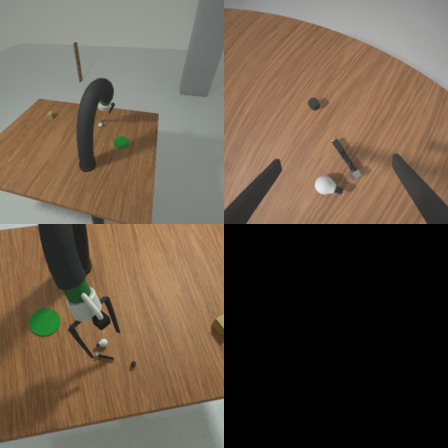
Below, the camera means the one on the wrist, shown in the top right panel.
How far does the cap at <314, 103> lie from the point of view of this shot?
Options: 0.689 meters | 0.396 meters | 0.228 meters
0.228 meters
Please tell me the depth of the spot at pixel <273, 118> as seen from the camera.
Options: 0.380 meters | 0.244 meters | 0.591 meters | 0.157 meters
0.244 meters
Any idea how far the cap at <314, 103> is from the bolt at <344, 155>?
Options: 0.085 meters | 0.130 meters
0.085 meters
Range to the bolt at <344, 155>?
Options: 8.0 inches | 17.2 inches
8.0 inches
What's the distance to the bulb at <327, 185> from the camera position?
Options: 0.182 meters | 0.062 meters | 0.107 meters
0.182 meters
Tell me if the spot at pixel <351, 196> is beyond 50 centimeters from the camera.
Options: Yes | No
No
